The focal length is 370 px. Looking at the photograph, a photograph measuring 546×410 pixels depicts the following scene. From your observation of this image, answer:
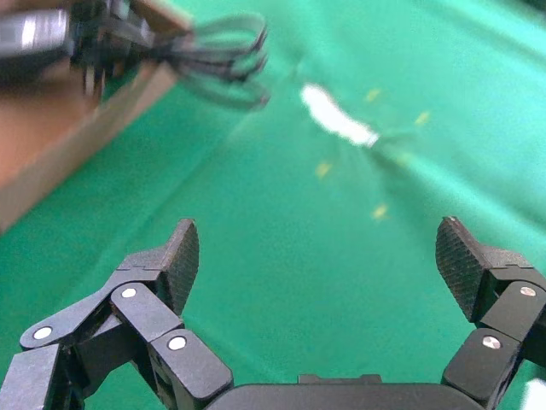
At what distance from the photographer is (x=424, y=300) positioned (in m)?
0.318

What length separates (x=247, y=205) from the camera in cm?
33.0

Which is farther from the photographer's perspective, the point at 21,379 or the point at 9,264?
the point at 9,264

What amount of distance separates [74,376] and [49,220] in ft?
0.788

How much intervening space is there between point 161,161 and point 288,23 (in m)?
0.242

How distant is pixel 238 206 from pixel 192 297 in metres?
0.087

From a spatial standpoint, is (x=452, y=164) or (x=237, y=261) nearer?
(x=237, y=261)

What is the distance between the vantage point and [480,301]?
0.116 metres

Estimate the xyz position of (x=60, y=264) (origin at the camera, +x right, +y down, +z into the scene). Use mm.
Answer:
(-157, 44, 283)

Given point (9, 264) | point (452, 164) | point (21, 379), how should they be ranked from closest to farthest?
point (21, 379), point (9, 264), point (452, 164)

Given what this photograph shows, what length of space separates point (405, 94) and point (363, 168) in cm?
12.7

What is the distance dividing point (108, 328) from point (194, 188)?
0.773ft

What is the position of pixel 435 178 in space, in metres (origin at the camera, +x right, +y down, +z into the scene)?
(0.171, -0.027, 0.380)

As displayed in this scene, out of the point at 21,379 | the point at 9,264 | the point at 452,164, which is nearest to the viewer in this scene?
the point at 21,379

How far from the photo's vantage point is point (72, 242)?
0.291m

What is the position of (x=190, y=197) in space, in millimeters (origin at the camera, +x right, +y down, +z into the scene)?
(-70, -6, 324)

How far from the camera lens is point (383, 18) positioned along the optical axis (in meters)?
0.484

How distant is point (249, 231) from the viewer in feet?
1.046

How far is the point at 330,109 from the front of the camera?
0.397 metres

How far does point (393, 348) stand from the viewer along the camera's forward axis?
0.295 m

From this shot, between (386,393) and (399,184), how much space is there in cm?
32.3

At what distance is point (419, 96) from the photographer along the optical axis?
43.1 cm

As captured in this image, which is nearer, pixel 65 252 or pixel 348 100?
pixel 65 252
